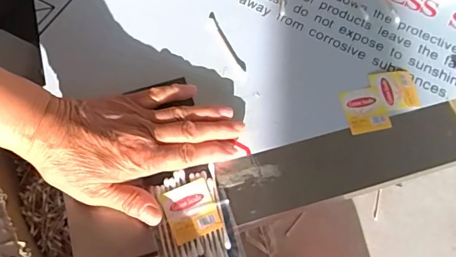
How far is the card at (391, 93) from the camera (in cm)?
38.7
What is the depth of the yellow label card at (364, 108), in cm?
37.6
